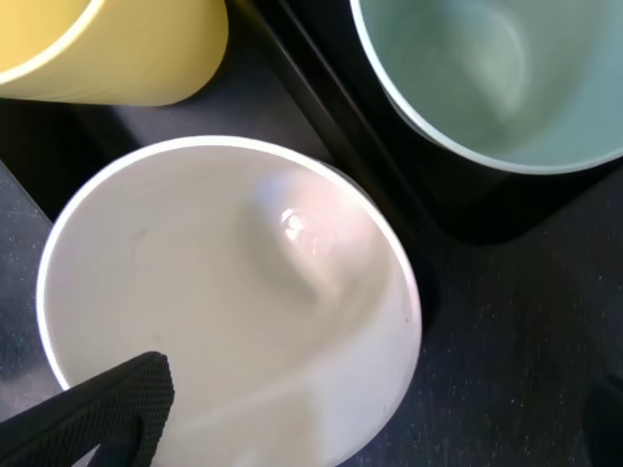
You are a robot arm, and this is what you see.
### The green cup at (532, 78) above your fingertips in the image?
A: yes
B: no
A

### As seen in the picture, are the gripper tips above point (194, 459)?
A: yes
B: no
A

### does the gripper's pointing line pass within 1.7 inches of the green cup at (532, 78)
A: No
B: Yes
A

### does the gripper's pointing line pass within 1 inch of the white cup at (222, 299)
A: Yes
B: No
B

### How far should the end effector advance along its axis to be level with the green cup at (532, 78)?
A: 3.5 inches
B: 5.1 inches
A

